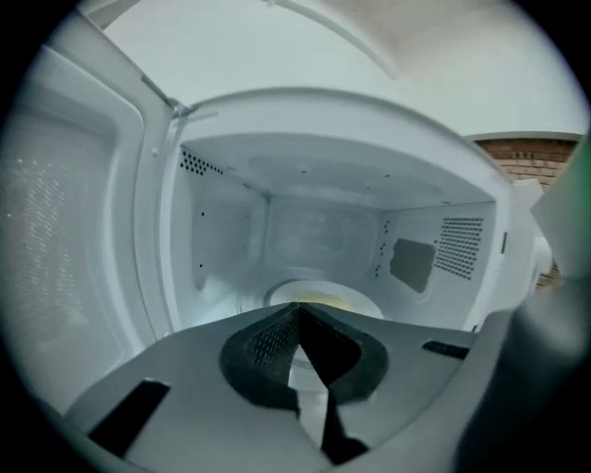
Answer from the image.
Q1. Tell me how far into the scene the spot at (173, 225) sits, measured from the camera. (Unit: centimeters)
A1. 9.8 cm from the camera.

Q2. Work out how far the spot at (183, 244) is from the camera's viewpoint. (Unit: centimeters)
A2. About 11.5 cm from the camera.

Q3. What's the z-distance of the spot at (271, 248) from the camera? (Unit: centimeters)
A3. Estimated at 36.5 cm.

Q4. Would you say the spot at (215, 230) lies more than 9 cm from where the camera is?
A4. Yes.

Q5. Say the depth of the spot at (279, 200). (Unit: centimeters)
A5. It's roughly 34.5 cm from the lens.

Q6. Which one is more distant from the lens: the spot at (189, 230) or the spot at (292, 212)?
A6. I think the spot at (292, 212).

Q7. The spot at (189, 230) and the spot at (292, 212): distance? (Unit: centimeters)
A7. 25.0 cm or so.

